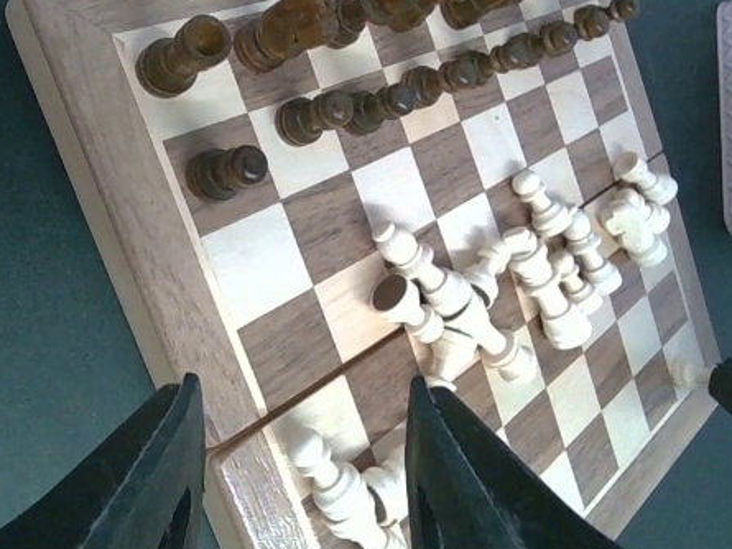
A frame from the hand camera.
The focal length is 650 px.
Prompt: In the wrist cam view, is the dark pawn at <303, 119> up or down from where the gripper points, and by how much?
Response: Up 7 mm.

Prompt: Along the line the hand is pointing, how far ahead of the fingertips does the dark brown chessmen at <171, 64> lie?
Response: 99 mm.

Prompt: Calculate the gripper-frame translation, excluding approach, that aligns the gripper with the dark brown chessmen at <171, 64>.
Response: Left 37 mm, up 28 mm.

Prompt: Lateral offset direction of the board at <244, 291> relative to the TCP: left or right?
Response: Left.

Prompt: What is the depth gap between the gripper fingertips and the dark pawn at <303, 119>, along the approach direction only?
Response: 119 mm.

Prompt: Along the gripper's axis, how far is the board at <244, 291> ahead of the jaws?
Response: 91 mm.

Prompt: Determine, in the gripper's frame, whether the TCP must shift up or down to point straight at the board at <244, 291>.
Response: Down.

